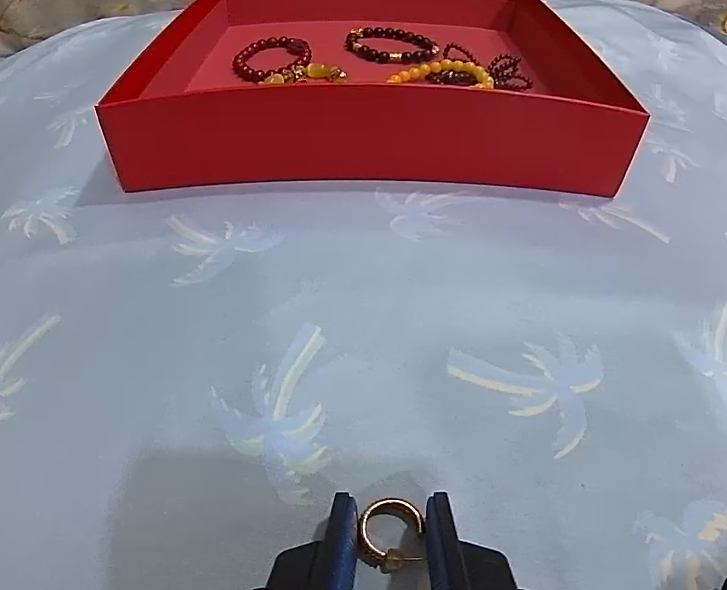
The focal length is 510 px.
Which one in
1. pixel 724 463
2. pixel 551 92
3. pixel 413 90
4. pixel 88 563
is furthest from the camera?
pixel 551 92

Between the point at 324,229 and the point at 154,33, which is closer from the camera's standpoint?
the point at 324,229

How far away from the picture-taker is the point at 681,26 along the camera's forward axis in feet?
1.34

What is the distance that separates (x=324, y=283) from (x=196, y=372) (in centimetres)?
5.4

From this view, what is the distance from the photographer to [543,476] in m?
0.13

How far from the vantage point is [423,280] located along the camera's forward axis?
17.9 cm

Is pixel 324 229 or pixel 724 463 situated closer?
pixel 724 463

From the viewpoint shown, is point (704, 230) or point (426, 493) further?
point (704, 230)

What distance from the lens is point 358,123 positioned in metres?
0.20

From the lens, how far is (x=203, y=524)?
12.0 cm

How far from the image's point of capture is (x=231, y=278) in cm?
17.8

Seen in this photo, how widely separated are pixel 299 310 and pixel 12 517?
0.381 feet

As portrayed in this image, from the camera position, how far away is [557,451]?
0.442 ft

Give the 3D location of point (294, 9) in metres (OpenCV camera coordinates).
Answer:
(-0.058, -0.239, 0.373)

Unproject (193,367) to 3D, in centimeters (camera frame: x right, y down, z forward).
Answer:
(-5.4, 2.2, 15.3)

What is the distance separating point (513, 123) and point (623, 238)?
6.9cm

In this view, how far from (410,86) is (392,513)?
0.15m

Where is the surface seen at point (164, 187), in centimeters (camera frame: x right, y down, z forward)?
(-9.2, -5.3, 22.2)

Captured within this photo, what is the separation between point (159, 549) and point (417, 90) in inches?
7.14

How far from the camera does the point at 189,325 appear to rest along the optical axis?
16.4 cm

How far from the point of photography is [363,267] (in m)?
0.18

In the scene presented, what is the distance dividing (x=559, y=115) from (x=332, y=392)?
0.484 feet

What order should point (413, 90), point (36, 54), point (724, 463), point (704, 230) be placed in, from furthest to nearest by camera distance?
1. point (36, 54)
2. point (704, 230)
3. point (413, 90)
4. point (724, 463)
